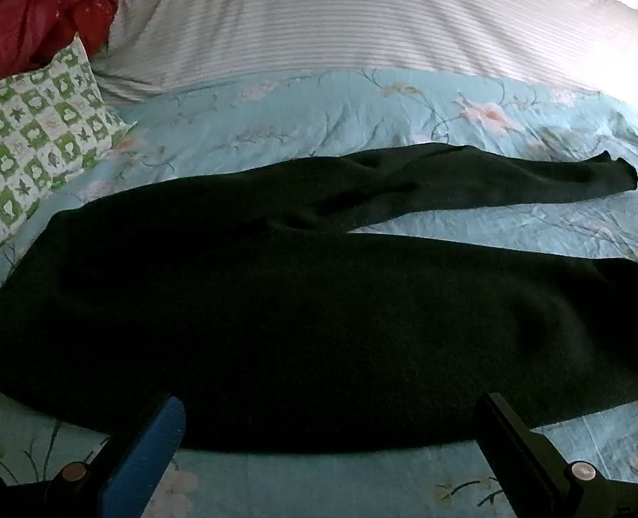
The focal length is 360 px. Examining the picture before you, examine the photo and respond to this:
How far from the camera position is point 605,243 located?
0.251 meters

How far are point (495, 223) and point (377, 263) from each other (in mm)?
129

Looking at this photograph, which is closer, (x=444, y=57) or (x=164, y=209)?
(x=164, y=209)

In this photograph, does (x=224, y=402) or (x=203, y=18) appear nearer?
(x=224, y=402)

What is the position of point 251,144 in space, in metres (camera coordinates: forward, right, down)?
(0.440, -0.087, -0.148)

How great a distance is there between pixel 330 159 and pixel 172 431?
23.6 centimetres

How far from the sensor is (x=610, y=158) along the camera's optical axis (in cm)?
33.8

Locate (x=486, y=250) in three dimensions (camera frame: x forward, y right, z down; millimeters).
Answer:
(235, 118, -8)

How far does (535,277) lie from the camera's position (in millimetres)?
217

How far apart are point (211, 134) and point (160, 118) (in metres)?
0.155

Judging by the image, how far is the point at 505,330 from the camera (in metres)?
0.187

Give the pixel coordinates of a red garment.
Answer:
(16, 35)

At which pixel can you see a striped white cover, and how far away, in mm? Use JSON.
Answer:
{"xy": [365, 0], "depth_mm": 506}

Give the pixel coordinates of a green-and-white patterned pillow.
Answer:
[21,146]

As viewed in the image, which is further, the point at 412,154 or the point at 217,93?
the point at 217,93

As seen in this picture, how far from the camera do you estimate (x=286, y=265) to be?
235mm

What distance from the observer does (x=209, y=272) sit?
0.232 m

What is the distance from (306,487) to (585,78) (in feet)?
2.879

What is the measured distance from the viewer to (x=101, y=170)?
1.411 ft

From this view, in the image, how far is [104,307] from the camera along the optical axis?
21.2 centimetres
